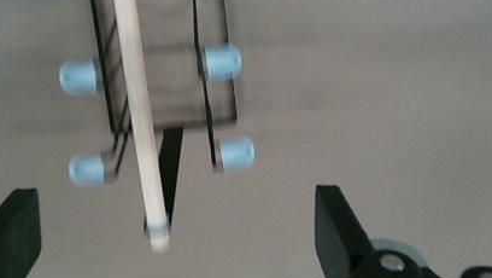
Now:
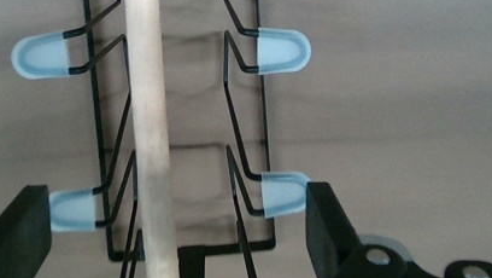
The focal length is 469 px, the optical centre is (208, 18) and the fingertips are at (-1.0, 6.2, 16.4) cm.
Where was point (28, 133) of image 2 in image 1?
[43, 38]
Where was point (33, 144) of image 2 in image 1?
[47, 47]
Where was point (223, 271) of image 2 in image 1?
[198, 141]
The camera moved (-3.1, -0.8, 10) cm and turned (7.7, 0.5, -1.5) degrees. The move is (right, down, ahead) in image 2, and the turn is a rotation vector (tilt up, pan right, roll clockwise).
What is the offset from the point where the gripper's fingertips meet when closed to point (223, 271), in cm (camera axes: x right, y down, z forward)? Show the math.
In image 1: (198, 141)
Lens distortion: small
With the camera's turn undone = (198, 141) rotated by (-7.7, -0.5, 1.5) degrees = (189, 211)
Disparity in y = 211 - 271 = -60 px
Pixels from centre = 211 - 18 = 193 px
Depth = (focal length * move down - pixels from centre * move ahead) / disparity = (469 * (-0.8) - 193 * 10) / (-60) = (-375.2 - 1930) / (-60) = -2305.2 / (-60) = 38.4 cm
Right of the camera = (x - centre x) * depth / focal length = (223 - 208) * 38.4 / 469 = 1.2 cm
Down from the camera = (y - centre y) * depth / focal length = (271 - 18) * 38.4 / 469 = 20.7 cm
Offset = (right, down, depth) - fingertips = (1.2, 20.7, 38.4) - (-1.0, 6.2, 16.4) = (2.2, 14.5, 22.0) cm
If I closed now, would that point be between the fingertips? no
